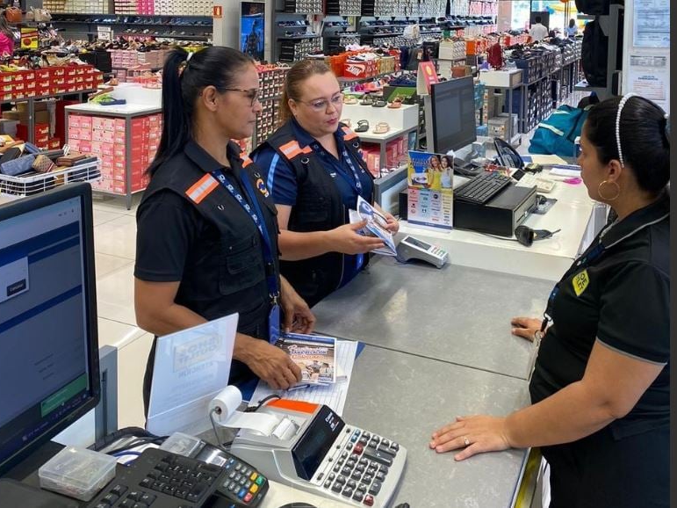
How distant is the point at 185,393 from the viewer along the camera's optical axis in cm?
135

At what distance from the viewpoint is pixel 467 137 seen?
382 cm

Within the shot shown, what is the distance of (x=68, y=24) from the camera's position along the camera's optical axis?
13129mm

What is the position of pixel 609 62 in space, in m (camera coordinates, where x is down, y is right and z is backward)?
(-1.26, 1.79, -4.42)

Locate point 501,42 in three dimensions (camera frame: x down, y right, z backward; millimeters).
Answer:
(-4397, 3400, -13948)

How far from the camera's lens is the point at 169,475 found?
1094mm

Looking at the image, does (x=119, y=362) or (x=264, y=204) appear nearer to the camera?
(x=264, y=204)

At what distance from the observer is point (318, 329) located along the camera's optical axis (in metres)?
2.23

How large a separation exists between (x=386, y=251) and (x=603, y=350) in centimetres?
111

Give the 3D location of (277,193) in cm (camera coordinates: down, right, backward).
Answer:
(-22, -23, -249)

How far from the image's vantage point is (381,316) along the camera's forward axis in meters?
2.30

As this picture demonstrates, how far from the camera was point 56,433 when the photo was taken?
1084mm

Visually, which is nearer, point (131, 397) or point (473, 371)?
point (473, 371)

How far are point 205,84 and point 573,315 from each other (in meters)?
1.15

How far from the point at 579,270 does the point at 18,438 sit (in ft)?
4.10

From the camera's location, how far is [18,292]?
3.13ft

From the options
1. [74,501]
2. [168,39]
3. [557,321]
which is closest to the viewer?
[74,501]

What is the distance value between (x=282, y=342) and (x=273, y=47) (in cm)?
977

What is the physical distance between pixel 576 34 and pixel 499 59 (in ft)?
27.6

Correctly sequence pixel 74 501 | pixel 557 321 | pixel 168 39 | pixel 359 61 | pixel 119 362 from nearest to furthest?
pixel 74 501
pixel 557 321
pixel 119 362
pixel 359 61
pixel 168 39

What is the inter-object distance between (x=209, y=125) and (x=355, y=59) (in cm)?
759

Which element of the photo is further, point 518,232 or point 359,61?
point 359,61

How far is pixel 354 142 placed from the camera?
9.36 ft
